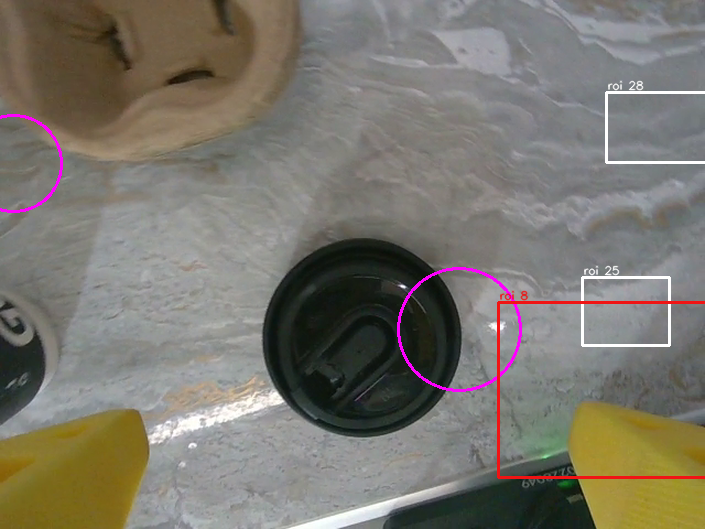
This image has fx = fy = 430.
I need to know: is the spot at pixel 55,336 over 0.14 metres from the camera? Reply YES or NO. YES.
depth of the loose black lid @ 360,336 Looks like 0.180 metres.
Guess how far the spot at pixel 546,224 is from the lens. Close to 0.206 metres.
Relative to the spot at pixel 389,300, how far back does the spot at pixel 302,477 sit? It's 0.043 metres deeper.
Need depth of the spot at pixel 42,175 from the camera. Depth: 0.205 metres.
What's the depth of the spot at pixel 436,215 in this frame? It's about 0.206 metres away.
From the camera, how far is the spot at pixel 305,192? Estimated at 0.205 metres.
